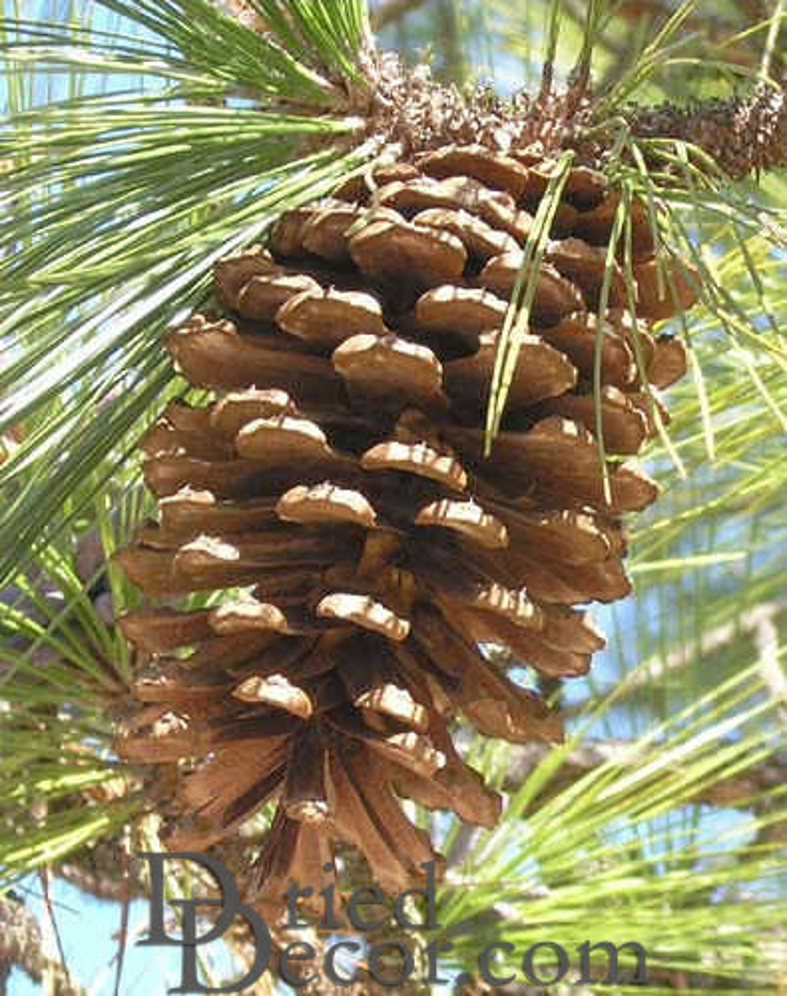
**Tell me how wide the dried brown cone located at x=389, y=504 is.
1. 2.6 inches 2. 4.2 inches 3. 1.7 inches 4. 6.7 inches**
2. 4.2 inches

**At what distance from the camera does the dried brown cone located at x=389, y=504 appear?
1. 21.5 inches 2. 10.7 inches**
1. 21.5 inches

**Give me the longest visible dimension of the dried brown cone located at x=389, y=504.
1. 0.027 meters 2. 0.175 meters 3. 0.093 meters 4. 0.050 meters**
2. 0.175 meters

